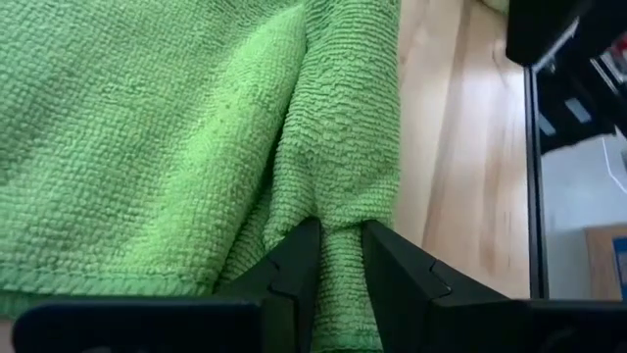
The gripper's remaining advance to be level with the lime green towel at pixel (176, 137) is 0.008m.
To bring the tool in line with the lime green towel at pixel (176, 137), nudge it left.
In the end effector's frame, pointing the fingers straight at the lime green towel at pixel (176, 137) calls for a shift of 0.057m to the left and 0.032m up.
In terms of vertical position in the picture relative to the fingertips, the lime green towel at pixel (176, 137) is further up.
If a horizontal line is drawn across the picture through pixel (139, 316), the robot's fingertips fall above it.
